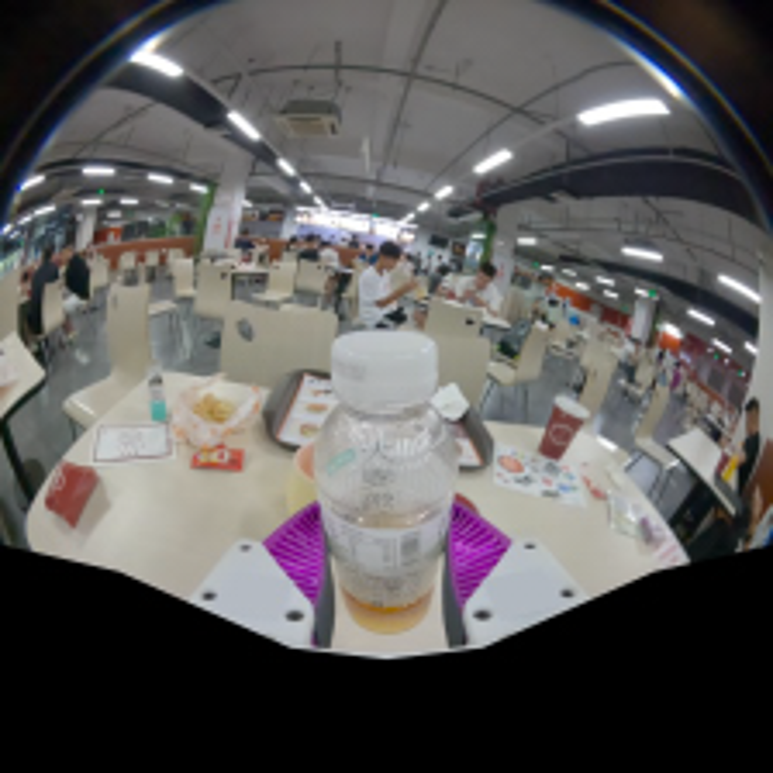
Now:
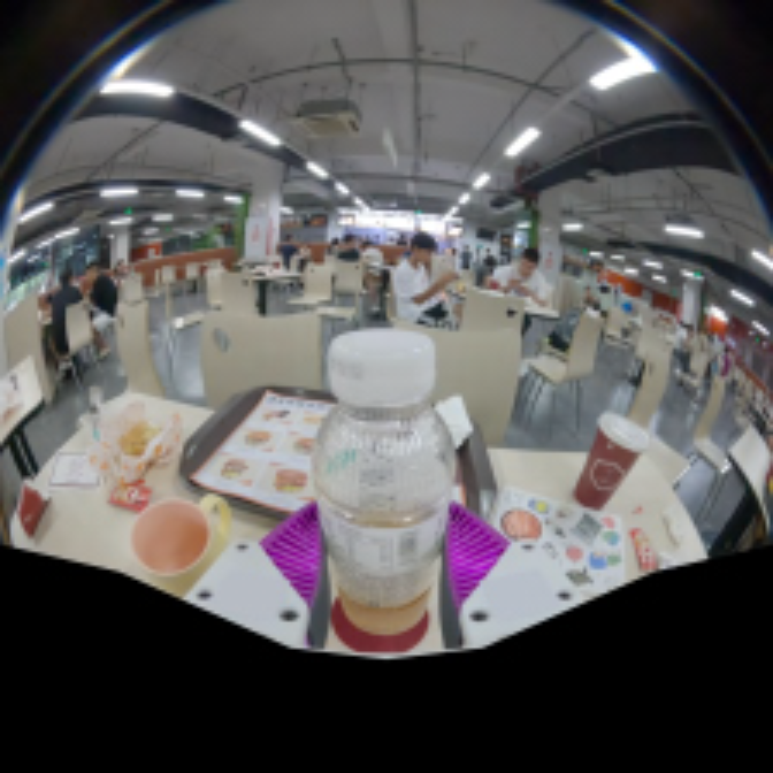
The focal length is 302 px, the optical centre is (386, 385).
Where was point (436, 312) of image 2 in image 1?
[396, 316]
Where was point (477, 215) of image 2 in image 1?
[432, 223]
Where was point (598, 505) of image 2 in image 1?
[557, 456]
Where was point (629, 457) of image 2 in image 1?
[577, 422]
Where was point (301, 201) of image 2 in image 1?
[261, 196]
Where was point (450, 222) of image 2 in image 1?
[404, 228]
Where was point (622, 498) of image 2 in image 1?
[573, 456]
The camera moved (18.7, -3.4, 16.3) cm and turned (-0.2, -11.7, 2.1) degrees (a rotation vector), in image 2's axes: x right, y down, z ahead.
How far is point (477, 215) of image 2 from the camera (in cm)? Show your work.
Match in image 1: (432, 223)
Lens distortion: too large to triangulate
Depth by eye: about 670.7 cm
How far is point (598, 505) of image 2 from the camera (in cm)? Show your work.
Match in image 1: (557, 456)
Lens distortion: too large to triangulate
Depth by eye: about 33.2 cm
